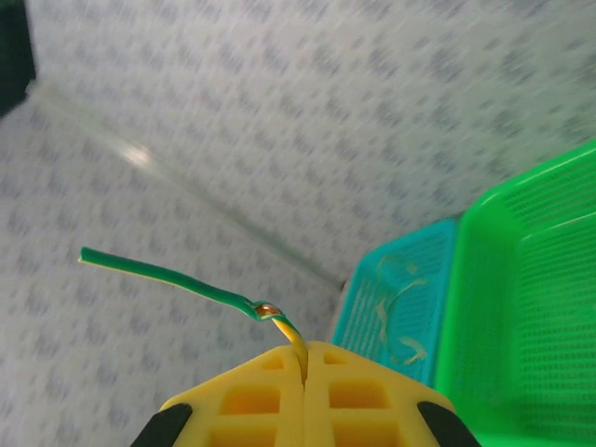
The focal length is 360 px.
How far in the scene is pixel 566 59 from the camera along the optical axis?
43.7 centimetres

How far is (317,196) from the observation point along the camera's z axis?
2.704 feet

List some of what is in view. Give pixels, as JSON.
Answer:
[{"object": "green-yellow cable", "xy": [169, 276]}]

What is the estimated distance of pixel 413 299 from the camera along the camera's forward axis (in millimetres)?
738

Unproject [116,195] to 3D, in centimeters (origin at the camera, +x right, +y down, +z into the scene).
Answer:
(-44.9, -7.1, 89.1)

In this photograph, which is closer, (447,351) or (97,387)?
(447,351)

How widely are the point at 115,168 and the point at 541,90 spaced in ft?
2.947

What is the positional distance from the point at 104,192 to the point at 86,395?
45.2 cm

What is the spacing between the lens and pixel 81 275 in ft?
2.607

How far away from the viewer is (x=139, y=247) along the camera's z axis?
34.41 inches

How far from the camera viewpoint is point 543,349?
1.512 ft

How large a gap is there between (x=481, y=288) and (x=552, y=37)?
334 millimetres

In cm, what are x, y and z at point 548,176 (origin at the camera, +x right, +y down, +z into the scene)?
(35.3, -6.7, 50.9)

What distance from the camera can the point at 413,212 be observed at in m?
0.748

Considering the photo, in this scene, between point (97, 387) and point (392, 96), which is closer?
point (392, 96)

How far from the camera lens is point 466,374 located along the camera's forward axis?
457mm

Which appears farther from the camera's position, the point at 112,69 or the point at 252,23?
the point at 112,69

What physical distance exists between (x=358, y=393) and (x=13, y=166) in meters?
0.997
